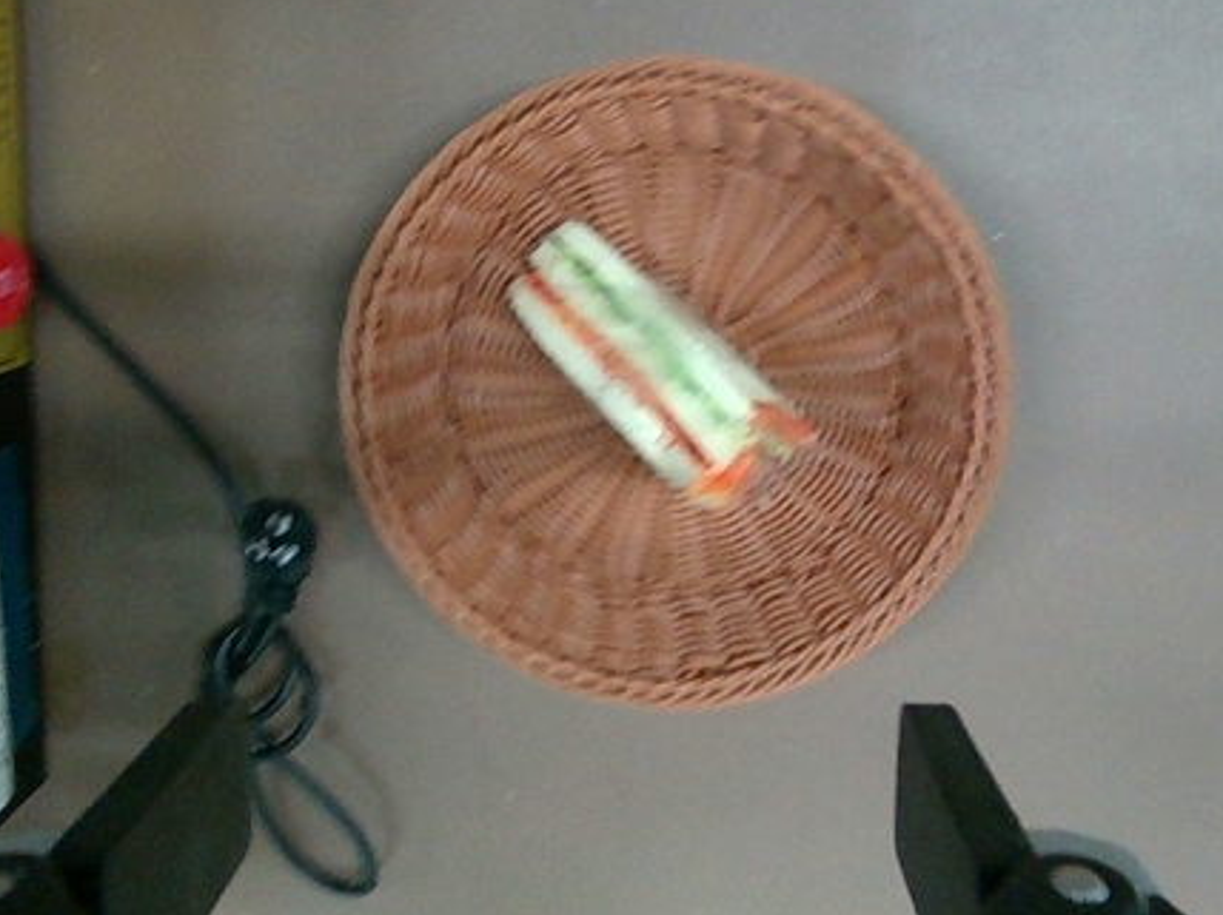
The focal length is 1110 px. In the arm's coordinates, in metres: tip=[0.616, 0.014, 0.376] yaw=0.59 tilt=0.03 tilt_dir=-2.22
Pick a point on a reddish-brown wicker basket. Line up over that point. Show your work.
Reddish-brown wicker basket: pixel (742, 181)
Spot straight below the gripper: (647, 376)
Error right in the picture ≈ 0.041 m
Error up in the picture ≈ 0.075 m
Picture right, in the arm's axes = (cos(yaw), sin(yaw)) = (cos(0.59), sin(0.59)) = (0.831, 0.556)
Picture up, in the arm's axes = (-sin(yaw), cos(yaw)) = (-0.556, 0.831)
Move = error right × picture right + error up × picture up = 0.041 × (0.831, 0.556) + 0.075 × (-0.556, 0.831) = (-0.008, 0.085) m
Goal = tip + move = (0.616, 0.014) + (-0.008, 0.085) = (0.608, 0.099) m
Distance to move = √((-0.008)² + 0.085²) = 0.085 m
Lined up before the move (within 0.02 m)? 0.085 ≥ 0.02, so no
